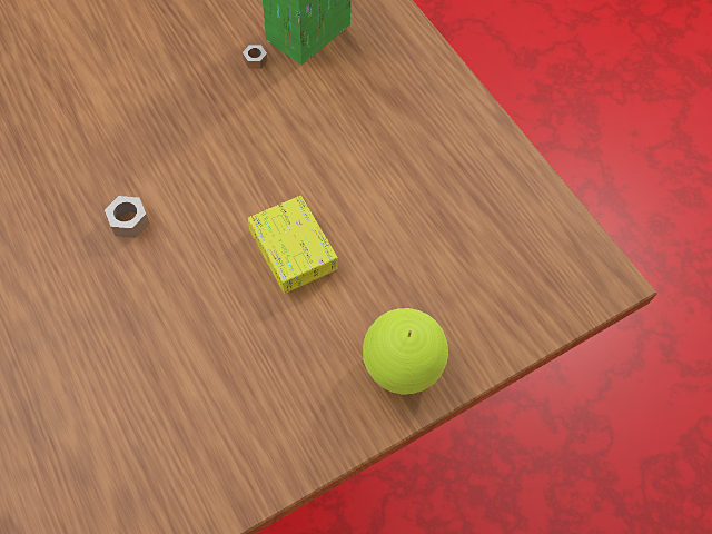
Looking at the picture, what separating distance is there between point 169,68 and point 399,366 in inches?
19.27

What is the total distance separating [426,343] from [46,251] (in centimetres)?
41.8

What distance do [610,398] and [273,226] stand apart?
1.118 metres

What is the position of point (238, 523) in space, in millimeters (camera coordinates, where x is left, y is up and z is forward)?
(106, -233, 715)

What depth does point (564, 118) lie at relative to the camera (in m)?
2.043

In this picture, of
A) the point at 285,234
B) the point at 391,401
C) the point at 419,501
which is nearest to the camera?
the point at 391,401

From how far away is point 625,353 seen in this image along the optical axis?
1.743 meters

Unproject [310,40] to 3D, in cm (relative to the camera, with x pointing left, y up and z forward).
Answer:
(5.4, 27.3, 94.9)

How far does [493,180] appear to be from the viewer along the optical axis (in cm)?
90.0

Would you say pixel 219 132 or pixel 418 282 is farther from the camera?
pixel 219 132

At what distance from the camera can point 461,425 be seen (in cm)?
165.3

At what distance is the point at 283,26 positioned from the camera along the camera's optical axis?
935mm

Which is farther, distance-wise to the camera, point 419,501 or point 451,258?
point 419,501

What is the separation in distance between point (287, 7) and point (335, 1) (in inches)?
2.68

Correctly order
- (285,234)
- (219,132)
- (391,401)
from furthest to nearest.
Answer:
(219,132) → (285,234) → (391,401)

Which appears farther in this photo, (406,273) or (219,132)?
(219,132)

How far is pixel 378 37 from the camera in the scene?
0.995 metres

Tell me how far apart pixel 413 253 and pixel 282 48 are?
320 millimetres

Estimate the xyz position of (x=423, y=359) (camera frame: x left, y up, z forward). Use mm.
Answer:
(-62, -85, 721)

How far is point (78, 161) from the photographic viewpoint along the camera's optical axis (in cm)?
89.2

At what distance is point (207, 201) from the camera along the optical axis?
2.864ft

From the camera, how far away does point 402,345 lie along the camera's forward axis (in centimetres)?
72.1

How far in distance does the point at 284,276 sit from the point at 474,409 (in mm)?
971
